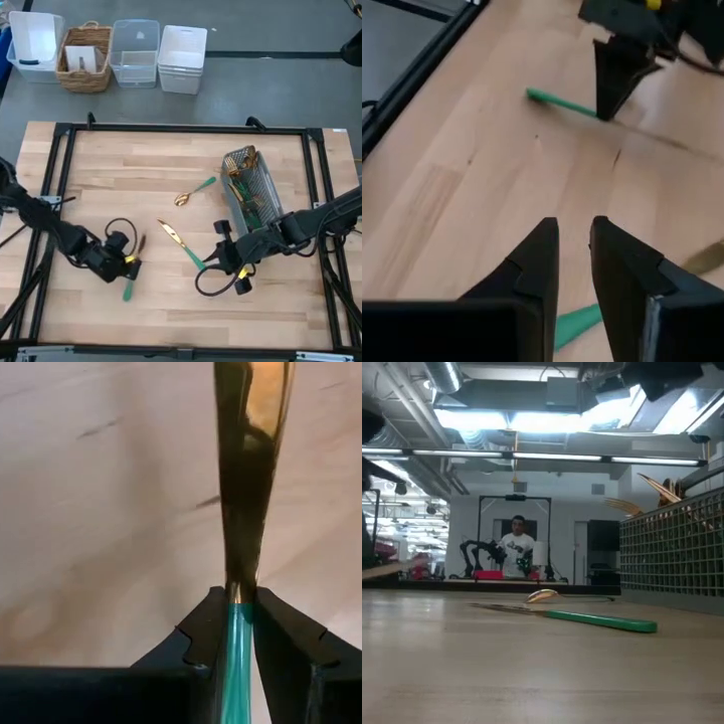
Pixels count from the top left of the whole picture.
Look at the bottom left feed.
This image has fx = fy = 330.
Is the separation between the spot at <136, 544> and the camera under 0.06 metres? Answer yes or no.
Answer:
No
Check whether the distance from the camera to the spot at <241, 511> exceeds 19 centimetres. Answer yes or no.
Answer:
No
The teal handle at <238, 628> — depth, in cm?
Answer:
10.1 centimetres
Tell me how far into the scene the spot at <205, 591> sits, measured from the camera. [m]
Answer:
0.131 metres
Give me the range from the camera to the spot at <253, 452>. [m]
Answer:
0.092 metres
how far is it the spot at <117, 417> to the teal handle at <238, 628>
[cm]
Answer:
7.7 centimetres
